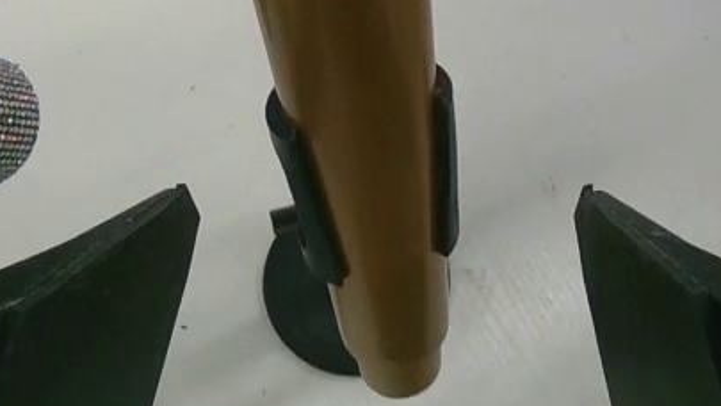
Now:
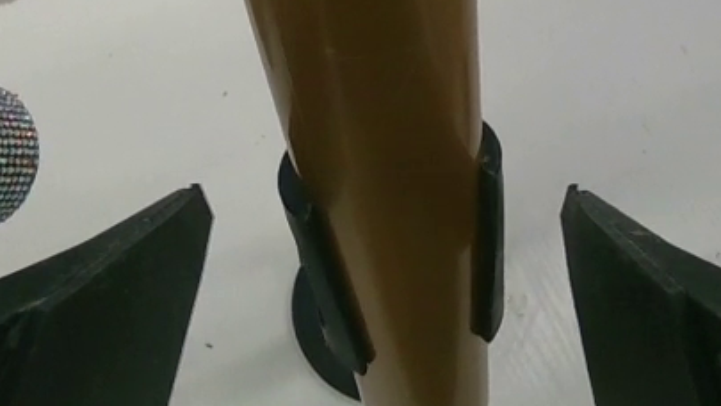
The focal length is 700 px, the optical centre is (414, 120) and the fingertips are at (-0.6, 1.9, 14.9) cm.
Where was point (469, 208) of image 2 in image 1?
[428, 130]
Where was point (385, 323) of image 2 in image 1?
[358, 242]
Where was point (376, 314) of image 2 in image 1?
[351, 232]
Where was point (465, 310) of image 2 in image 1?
[427, 231]
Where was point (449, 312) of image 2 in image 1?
[413, 232]
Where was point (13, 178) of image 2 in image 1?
[18, 138]
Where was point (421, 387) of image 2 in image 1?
[390, 302]
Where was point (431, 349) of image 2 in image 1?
[398, 266]
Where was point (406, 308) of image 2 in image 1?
[376, 222]
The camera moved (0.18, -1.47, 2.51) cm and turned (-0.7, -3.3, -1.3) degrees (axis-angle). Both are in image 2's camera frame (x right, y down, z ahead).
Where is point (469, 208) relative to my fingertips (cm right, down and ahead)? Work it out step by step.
Match in image 1: (428, 130)
Lens distortion: small
With the camera's turn undone = (428, 130) rotated by (0.7, 3.3, 1.3) degrees = (468, 122)
Parallax in y = 122 − 208 = -86 px
Pixels from centre = 122 − 120 = 2 px
Depth = (focal length × move down − pixels from centre × move ahead) ÷ parallax = (700 × (-1.47) − 2 × 2.51) ÷ (-86) = (-1029 − 5.02) ÷ (-86) = -1034.02 ÷ (-86) = 12.0 cm
Right of the camera = (x − centre x) × depth ÷ focal length = (469 − 414) × 12.0 ÷ 700 = 0.9 cm
Down from the camera = (y − centre y) × depth ÷ focal length = (208 − 120) × 12.0 ÷ 700 = 1.5 cm
From the fingertips = (right, down, depth) − fingertips = (0.9, 1.5, 12.0) − (-0.6, 1.9, 14.9) = (1.5, -0.4, -2.9) cm
Between the fingers? no
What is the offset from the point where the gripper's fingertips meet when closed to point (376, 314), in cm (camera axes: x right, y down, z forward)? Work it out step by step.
Match in image 1: (351, 232)
Lens distortion: small
With the camera's turn undone = (351, 232) rotated by (0.7, 3.3, 1.3) degrees = (389, 222)
Parallax in y = 222 − 314 = -92 px
Pixels from centre = 222 − 120 = 102 px
Depth = (focal length × move down − pixels from centre × move ahead) ÷ parallax = (700 × (-1.47) − 102 × 2.51) ÷ (-92) = (-1029 − 256.02) ÷ (-92) = -1285.02 ÷ (-92) = 14.0 cm
Right of the camera = (x − centre x) × depth ÷ focal length = (376 − 414) × 14.0 ÷ 700 = -0.8 cm
Down from the camera = (y − centre y) × depth ÷ focal length = (314 − 120) × 14.0 ÷ 700 = 3.9 cm
From the fingertips = (right, down, depth) − fingertips = (-0.8, 3.9, 14.0) − (-0.6, 1.9, 14.9) = (-0.2, 2.0, -0.9) cm
Between the fingers? yes
